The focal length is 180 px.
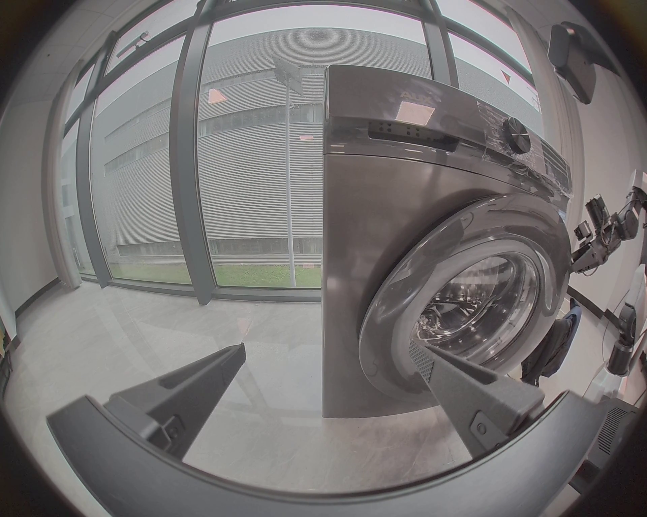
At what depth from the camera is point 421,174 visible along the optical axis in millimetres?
181

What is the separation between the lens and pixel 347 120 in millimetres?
158

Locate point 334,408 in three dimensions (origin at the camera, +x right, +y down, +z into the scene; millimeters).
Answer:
(32, 431, 407)

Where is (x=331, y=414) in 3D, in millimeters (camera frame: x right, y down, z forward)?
(27, 485, 431)

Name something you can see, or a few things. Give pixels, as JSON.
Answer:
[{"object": "drum", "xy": [471, 307]}]

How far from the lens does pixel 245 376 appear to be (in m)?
0.583

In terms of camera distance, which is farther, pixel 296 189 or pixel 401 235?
pixel 296 189

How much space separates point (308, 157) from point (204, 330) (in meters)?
1.067

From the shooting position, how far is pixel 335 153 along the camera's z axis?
7.13 inches

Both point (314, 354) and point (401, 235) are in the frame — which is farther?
point (314, 354)

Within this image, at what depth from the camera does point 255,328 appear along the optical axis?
2.771ft

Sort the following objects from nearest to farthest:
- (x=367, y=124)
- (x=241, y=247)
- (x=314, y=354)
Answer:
(x=367, y=124) → (x=314, y=354) → (x=241, y=247)

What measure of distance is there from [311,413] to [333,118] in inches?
29.16

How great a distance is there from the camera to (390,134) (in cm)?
16.7

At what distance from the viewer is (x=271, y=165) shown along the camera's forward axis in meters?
0.838

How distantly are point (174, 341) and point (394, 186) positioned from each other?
1.109m

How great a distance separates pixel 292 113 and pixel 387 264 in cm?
93.7

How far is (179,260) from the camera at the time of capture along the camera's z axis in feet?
3.380
